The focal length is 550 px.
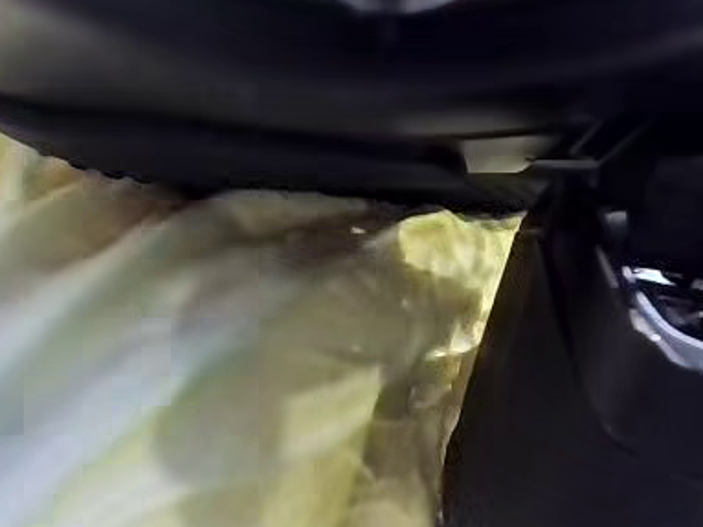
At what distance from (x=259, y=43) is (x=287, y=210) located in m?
0.048

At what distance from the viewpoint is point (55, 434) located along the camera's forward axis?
3.49 inches

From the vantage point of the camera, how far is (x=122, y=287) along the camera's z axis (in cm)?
9.4

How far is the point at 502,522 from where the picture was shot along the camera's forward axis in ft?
0.191

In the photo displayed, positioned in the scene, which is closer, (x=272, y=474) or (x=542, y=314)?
(x=542, y=314)

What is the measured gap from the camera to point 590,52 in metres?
0.046

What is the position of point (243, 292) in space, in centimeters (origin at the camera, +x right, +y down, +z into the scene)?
(-1.8, 0.6, 9.5)

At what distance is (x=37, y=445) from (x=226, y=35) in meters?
0.073

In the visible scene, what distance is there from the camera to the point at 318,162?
0.066m

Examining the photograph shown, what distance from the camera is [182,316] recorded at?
94 millimetres

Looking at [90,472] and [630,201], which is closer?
[630,201]

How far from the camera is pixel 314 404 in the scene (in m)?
0.094

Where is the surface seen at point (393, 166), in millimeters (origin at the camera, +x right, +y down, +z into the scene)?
(5, -11, 65)

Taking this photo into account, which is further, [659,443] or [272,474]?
[272,474]

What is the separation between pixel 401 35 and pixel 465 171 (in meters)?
0.020

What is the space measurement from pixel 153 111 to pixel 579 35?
0.041 m

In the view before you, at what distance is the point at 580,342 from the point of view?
0.154 feet

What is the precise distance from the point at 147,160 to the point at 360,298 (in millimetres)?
41

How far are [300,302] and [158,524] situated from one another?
42 millimetres

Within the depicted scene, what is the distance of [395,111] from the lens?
5.3 cm

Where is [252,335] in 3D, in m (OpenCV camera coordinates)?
(-0.017, 0.013, 0.093)
